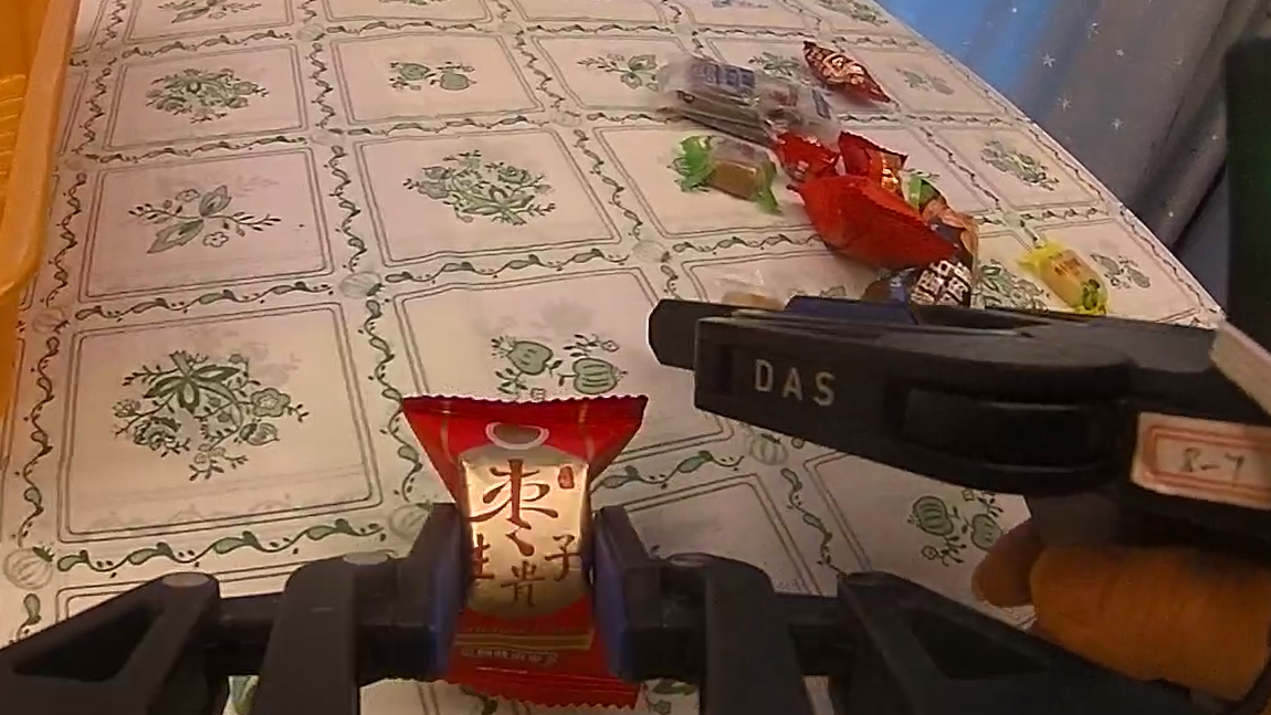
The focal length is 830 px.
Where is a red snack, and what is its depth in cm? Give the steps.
Position in the image: (520, 470)
Endpoints: (524, 402), (524, 701)
Apparent span = 701 - 402 = 299 px
Actual span: about 5.8 cm
Distance from the camera = focal length * actual span / apparent span = 830 * 5.8 / 299 = 16.1 cm
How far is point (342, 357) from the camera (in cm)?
23.4
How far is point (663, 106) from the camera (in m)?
0.360
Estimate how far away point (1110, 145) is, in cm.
98.7
